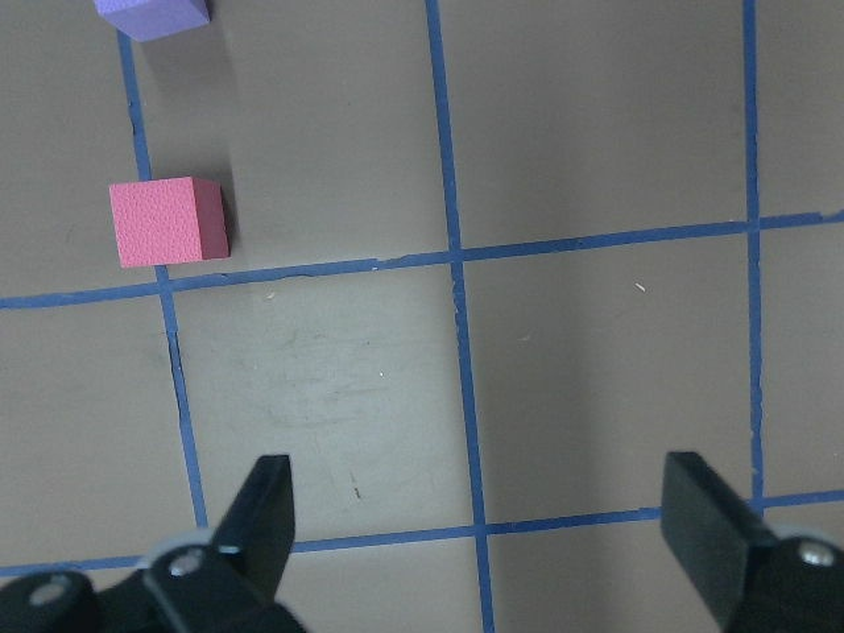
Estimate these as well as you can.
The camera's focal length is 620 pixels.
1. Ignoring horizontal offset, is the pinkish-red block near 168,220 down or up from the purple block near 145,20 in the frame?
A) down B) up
A) down
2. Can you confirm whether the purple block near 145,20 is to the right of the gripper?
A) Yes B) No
B) No
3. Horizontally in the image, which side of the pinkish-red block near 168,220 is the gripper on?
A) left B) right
B) right
